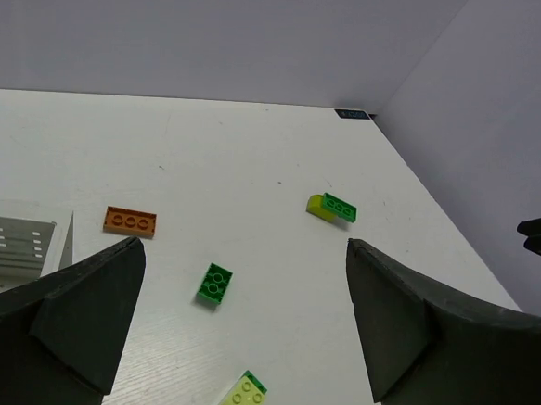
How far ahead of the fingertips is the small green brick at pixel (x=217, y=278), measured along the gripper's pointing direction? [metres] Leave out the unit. 0.141
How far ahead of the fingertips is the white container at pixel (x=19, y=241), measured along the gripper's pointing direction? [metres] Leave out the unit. 0.097
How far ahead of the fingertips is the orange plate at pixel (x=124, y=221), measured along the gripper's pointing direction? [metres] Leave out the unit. 0.202
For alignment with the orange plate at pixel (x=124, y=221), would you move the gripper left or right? left
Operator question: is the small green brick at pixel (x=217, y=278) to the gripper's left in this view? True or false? true
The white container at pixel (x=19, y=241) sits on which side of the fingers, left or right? left
